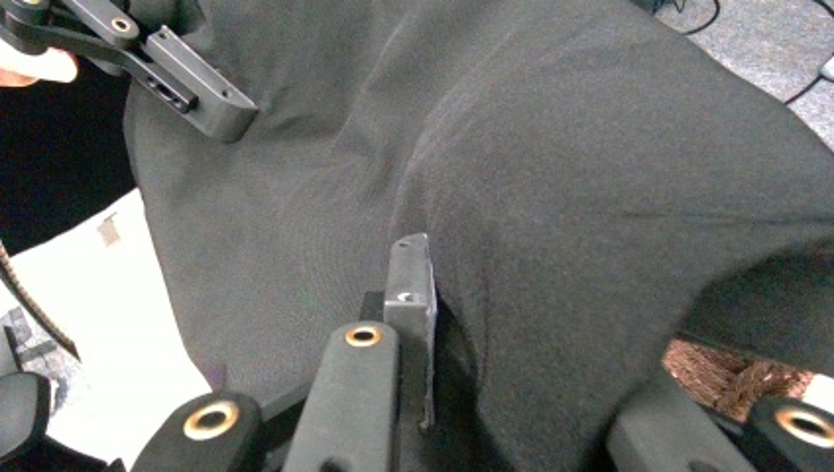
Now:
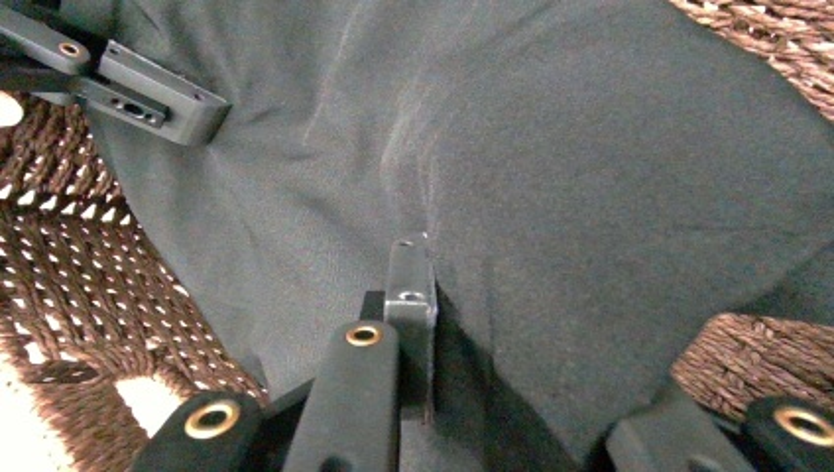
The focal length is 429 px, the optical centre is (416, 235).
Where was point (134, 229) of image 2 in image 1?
hidden
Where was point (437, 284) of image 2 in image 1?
moved
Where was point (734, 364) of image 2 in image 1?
hidden
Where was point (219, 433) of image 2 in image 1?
on the gripper
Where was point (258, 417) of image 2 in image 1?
on the gripper
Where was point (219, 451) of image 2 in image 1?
on the gripper
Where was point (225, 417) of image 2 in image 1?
on the gripper
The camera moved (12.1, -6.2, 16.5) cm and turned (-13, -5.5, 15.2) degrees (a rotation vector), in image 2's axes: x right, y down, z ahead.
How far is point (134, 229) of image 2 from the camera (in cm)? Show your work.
In image 1: hidden, so can't triangulate
Depth ≈ 29.7 cm
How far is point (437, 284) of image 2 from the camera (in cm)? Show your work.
In image 1: it moved, so can't triangulate
Depth ≈ 8.4 cm
